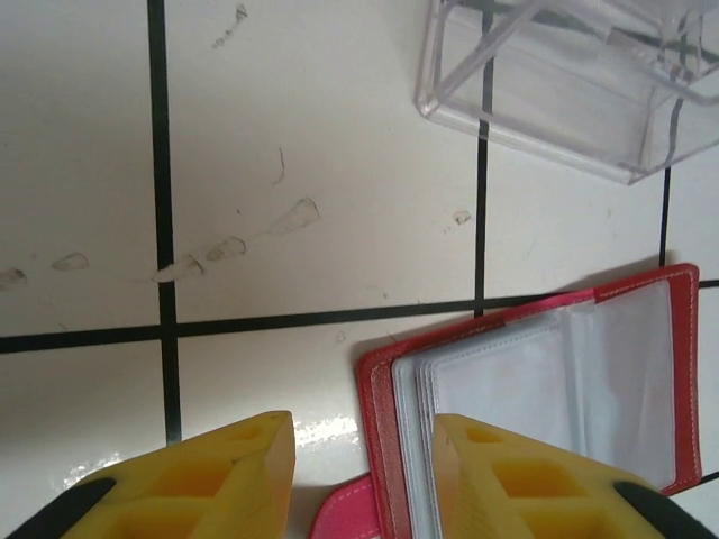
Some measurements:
The point at [398, 386] is how far from the camera, in cm? Reply in plain English. Answer: Estimated at 13.9 cm.
Let me know the depth of the point at [166, 161]. Give it in cm. Reply in plain English. Answer: Its depth is about 11.1 cm.
closer one? the point at [504, 273] / the point at [433, 363]
Reply in plain English. Answer: The point at [433, 363] is closer to the camera.
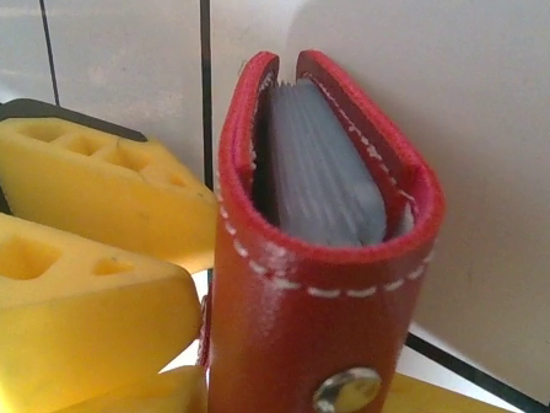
The point at [131, 341] is how far from the camera, in cm? Reply in plain English. Answer: Estimated at 8.1 cm.
Let me know the depth of the point at [15, 403]. Give it in cm. Reply in plain English. Answer: Its depth is about 7.2 cm.
closer one? the point at [402, 401] / the point at [144, 144]
Reply in plain English. Answer: The point at [402, 401] is closer to the camera.
